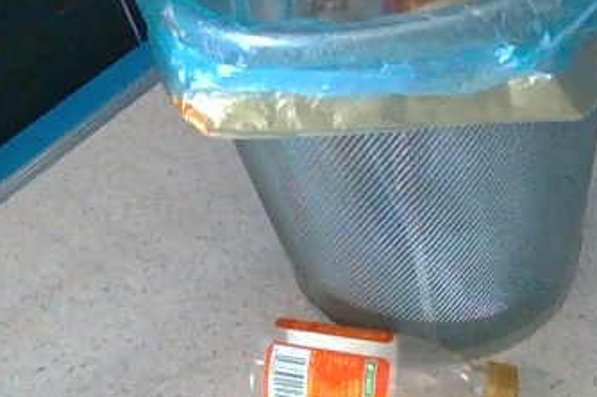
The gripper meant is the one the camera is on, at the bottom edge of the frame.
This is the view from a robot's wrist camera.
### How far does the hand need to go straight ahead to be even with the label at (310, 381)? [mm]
238 mm along the approach axis.

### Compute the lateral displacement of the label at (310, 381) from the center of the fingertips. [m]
It's 0.023 m to the right.

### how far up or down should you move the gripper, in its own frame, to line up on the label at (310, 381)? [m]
Move 0.247 m down.

